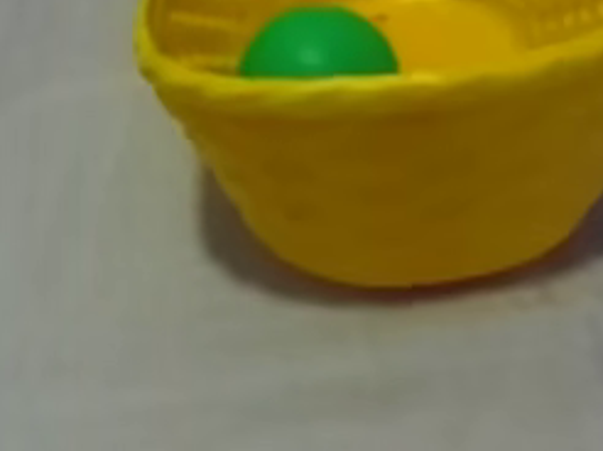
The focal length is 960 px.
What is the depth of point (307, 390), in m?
0.32
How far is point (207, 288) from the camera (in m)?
0.35
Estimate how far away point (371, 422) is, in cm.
30.9
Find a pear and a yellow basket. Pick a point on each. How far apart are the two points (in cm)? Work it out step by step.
Pear: pixel (319, 45), depth ≈ 33.9 cm
Yellow basket: pixel (415, 172), depth ≈ 28.3 cm
Gap across the image ≈ 6.1 cm
Depth gap = 33.9 - 28.3 = 5.6 cm
Distance = √(gap across the image² + depth gap²) = √(6.1² + 5.6²) = 8.3 cm
